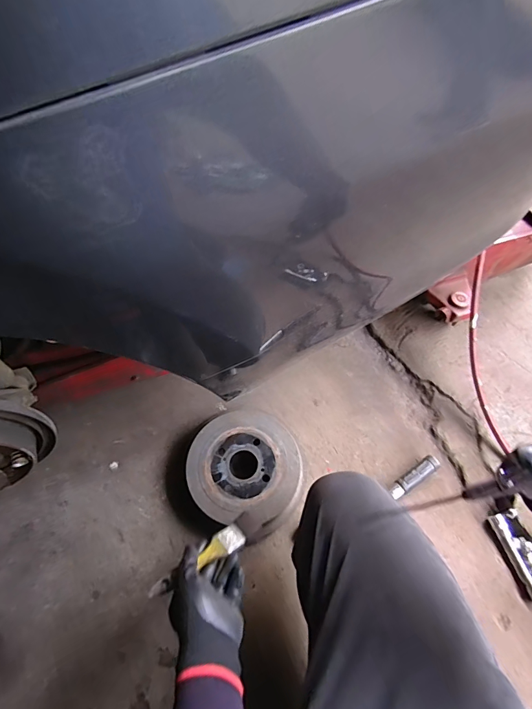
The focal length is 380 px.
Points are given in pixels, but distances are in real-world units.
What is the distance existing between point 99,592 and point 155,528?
130mm

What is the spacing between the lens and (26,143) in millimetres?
332

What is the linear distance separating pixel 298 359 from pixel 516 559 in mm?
554

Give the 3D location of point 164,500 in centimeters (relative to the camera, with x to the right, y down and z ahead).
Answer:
(-19.6, 28.2, 73.5)

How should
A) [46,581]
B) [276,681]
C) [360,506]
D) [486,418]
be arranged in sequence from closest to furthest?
[360,506]
[276,681]
[46,581]
[486,418]

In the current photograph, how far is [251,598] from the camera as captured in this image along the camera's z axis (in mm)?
656

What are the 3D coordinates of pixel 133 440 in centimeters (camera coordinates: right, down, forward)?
(-27.4, 17.7, 78.6)

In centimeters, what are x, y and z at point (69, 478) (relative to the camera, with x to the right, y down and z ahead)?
(-38.9, 24.6, 75.3)

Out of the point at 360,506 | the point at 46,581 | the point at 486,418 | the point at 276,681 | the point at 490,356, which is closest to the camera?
the point at 360,506

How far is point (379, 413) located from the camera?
825mm

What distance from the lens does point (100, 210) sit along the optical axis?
41.6cm

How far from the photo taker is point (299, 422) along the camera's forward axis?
812mm

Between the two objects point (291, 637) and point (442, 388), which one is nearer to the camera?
point (291, 637)

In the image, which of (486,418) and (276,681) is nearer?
(276,681)

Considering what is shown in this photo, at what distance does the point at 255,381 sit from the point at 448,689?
589 millimetres

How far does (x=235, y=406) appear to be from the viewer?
2.703ft

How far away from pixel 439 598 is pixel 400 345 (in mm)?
570

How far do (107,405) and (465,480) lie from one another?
0.75m

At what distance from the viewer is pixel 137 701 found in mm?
599

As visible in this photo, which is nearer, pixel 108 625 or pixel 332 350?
pixel 108 625

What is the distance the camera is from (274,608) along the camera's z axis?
2.131 ft

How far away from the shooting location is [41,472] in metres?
0.75

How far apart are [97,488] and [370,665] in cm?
57.3
